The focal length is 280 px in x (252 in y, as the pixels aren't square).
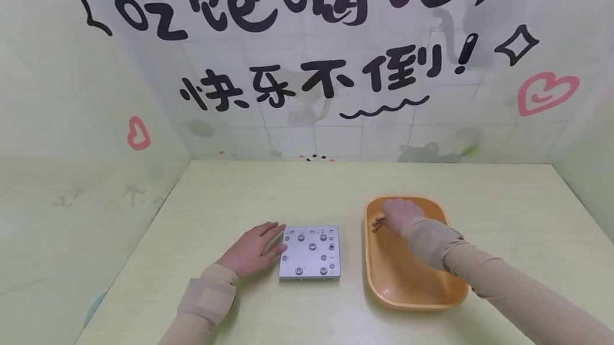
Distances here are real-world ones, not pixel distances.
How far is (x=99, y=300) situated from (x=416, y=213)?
0.62 meters

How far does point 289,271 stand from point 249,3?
0.53 meters

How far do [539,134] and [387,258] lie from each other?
49.8 cm

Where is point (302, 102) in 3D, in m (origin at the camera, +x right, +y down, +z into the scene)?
(-0.010, -0.178, 0.641)

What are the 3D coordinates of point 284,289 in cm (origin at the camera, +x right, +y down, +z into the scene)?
(-4.2, 24.7, 55.2)

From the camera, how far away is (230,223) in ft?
2.23

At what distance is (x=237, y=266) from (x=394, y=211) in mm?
292

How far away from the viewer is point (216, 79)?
0.60m

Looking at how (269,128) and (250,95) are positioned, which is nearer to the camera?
(250,95)

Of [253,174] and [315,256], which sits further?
[253,174]

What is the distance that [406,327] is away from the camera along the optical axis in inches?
18.77

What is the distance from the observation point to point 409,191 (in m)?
0.68

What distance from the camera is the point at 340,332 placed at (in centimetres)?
48.7

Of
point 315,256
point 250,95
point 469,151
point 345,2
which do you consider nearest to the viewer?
point 345,2

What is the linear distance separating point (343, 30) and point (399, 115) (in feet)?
0.84

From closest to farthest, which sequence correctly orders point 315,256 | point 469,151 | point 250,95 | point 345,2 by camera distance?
point 345,2 < point 315,256 < point 250,95 < point 469,151

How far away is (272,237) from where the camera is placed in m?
0.57

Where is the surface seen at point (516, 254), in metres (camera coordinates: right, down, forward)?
(0.416, 0.180, 0.544)

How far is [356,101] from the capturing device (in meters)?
0.62

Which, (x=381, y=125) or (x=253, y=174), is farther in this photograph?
(x=253, y=174)

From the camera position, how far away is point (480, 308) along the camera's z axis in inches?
18.35

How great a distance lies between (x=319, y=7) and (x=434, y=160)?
0.51 meters

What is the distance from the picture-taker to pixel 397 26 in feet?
1.56
